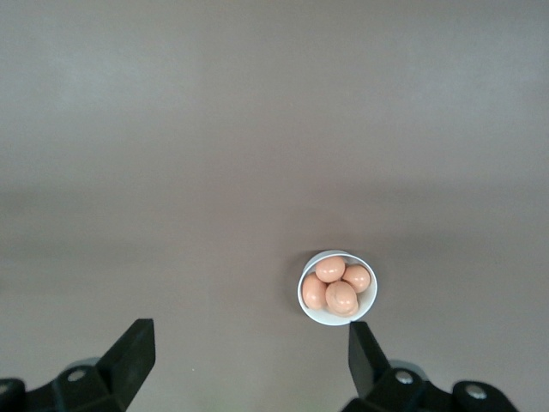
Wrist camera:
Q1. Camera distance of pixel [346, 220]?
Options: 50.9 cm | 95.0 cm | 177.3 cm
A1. 50.9 cm

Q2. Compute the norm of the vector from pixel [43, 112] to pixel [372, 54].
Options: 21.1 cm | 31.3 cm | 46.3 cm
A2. 46.3 cm

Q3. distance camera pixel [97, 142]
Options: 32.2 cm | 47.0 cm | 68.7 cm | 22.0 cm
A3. 47.0 cm

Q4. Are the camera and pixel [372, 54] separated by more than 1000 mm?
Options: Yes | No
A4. No

